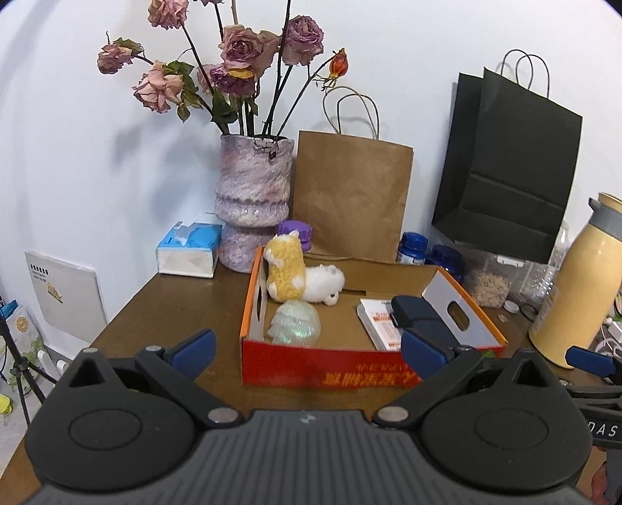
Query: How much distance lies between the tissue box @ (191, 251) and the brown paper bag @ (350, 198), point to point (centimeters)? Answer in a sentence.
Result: The 3D distance between the tissue box @ (191, 251) and the brown paper bag @ (350, 198) comes to 28.1 cm.
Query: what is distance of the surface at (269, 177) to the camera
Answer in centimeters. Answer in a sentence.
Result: Relative to the camera, the surface at (269, 177) sits at a depth of 43.5 cm.
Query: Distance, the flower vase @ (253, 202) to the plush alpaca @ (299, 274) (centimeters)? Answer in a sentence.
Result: The direct distance between the flower vase @ (253, 202) and the plush alpaca @ (299, 274) works out to 13.4 cm.
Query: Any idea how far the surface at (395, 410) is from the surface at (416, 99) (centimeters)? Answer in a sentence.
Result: The segment joining the surface at (395, 410) and the surface at (416, 99) has a length of 55.8 cm.
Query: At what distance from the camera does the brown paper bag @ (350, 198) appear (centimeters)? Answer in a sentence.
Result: The brown paper bag @ (350, 198) is at a depth of 48.1 cm.
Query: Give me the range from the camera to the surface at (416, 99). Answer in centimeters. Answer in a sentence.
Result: The surface at (416, 99) has a depth from the camera of 46.4 cm.
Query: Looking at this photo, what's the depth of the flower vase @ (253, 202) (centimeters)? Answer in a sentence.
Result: Along the camera's viewing axis, the flower vase @ (253, 202) is 44.1 cm out.
